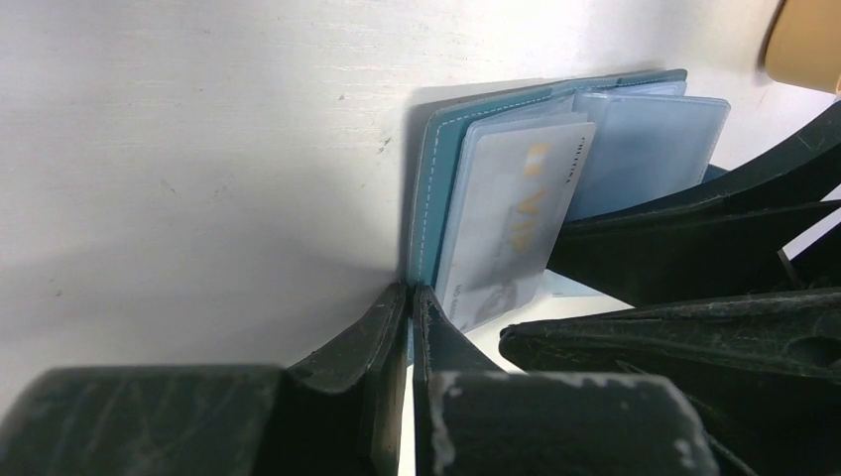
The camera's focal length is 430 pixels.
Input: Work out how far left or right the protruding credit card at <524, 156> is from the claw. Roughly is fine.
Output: 4 centimetres right
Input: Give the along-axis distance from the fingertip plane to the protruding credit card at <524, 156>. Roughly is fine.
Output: Approximately 3 centimetres
